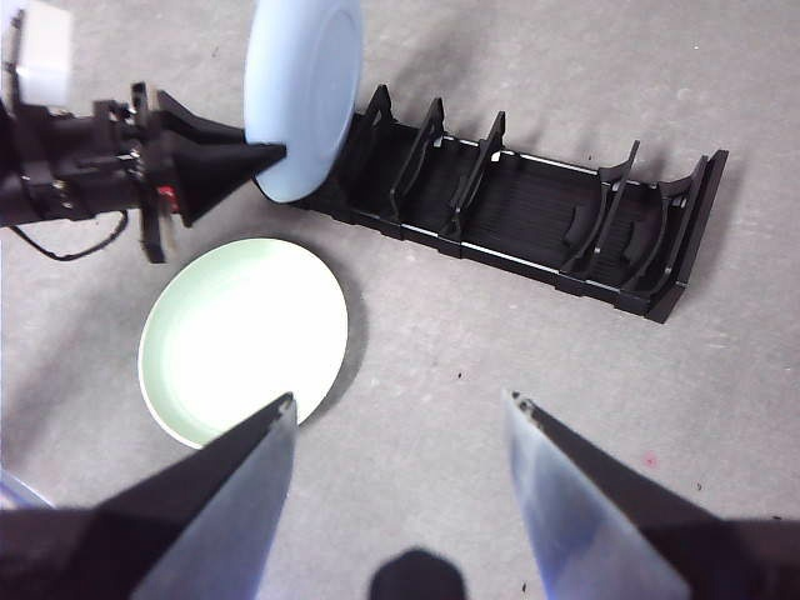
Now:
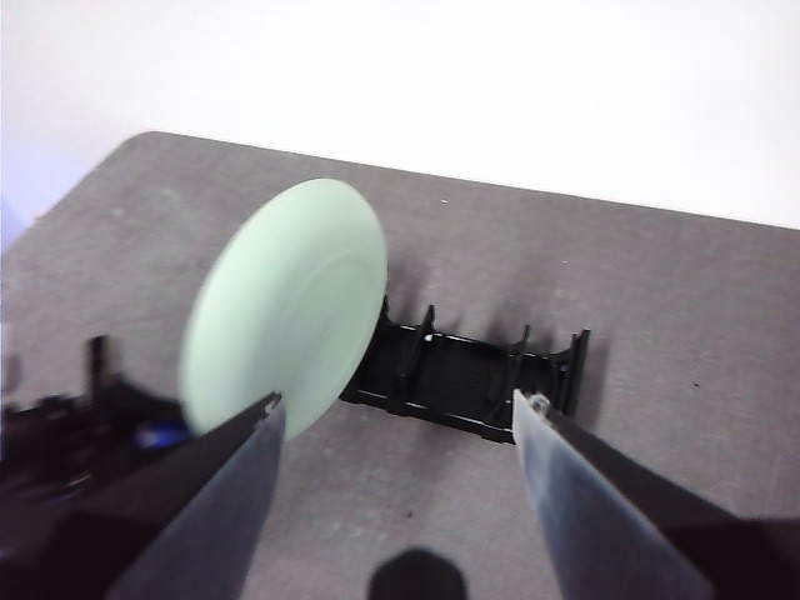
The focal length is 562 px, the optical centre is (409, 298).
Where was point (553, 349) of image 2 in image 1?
[665, 175]
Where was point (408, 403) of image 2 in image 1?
[464, 243]
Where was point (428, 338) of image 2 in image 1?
[494, 157]
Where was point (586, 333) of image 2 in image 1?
[723, 155]
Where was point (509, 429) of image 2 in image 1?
[590, 282]
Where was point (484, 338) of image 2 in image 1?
[571, 158]
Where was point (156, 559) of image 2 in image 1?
on the gripper
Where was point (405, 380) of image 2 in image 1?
[462, 214]
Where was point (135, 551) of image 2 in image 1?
on the gripper
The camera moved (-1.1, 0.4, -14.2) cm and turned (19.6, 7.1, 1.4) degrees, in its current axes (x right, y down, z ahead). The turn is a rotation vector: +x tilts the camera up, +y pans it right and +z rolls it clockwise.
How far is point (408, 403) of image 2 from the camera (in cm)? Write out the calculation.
Match in image 1: (464, 243)
Lens distortion: small
With the camera's turn undone = (464, 243) rotated by (-19.6, -7.1, -1.4) degrees = (395, 438)
Disparity in y = 438 - 403 = 35 px
Pixels from centre = 438 - 298 = 140 px
Depth = (focal length * move down - pixels from centre * move ahead) / disparity = (562 * 0.4 - 140 * (-14.2)) / 35 = (224.8 - (-1988)) / 35 = 2212.8 / 35 = 63.2 cm
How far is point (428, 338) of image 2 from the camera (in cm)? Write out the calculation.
Match in image 1: (494, 157)
Lens distortion: small
With the camera's turn undone = (494, 157) rotated by (-19.6, -7.1, -1.4) degrees = (421, 352)
Disparity in y = 352 - 338 = 14 px
Pixels from centre = 352 - 298 = 54 px
Depth = (focal length * move down - pixels from centre * move ahead) / disparity = (562 * 0.4 - 54 * (-14.2)) / 14 = (224.8 - (-766.8)) / 14 = 991.6 / 14 = 70.8 cm
